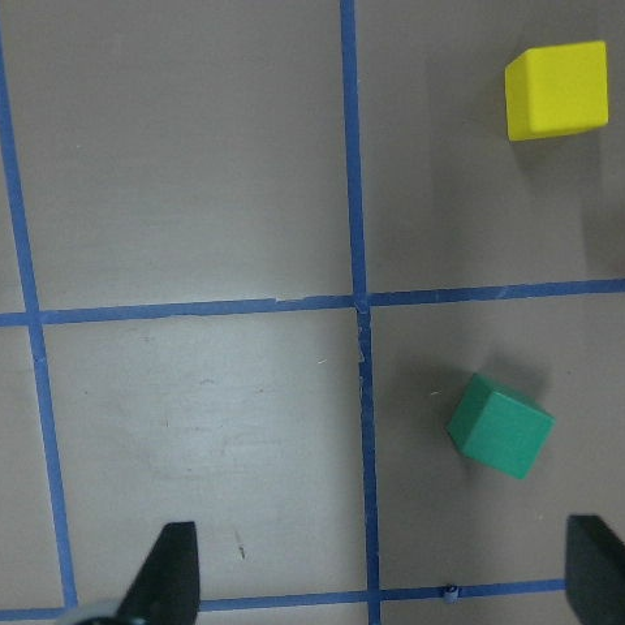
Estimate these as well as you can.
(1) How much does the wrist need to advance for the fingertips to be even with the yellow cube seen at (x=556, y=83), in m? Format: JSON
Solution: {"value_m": 0.236}
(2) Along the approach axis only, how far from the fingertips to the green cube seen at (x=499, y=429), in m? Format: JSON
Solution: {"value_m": 0.246}
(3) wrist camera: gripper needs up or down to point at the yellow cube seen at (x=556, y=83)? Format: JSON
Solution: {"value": "up"}
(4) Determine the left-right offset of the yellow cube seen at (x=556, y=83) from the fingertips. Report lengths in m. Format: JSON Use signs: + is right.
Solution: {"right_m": 0.126}
